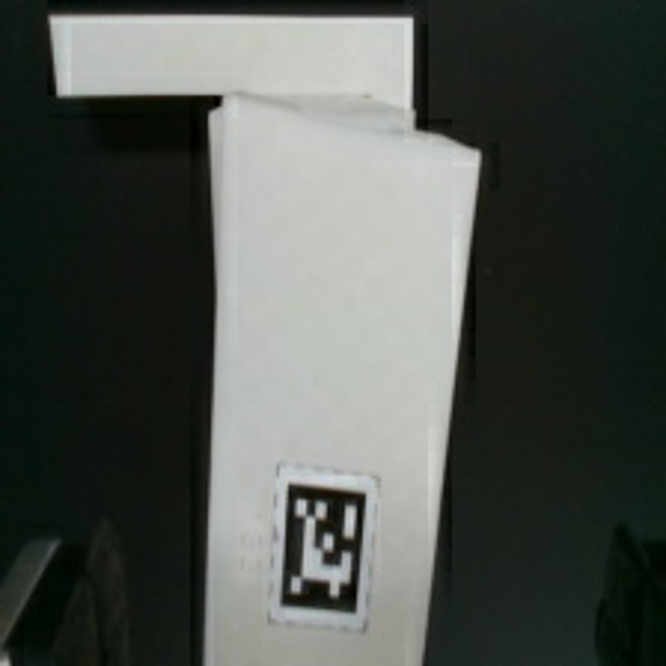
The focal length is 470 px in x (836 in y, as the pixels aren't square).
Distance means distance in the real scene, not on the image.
line length pixel (275, 634) to pixel (87, 498) = 8.3in
direct distance pixel (111, 292)–pixel (227, 49) = 4.2in
distant one of pixel (275, 634), pixel (191, 167) = pixel (191, 167)
larger camera distance pixel (227, 49) or pixel (49, 364) = pixel (49, 364)
estimated depth of pixel (346, 90) = 9.3in
estimated 3D distance, pixel (346, 90) to pixel (191, 167) = 3.5in
pixel (111, 292) camera distance = 10.6in
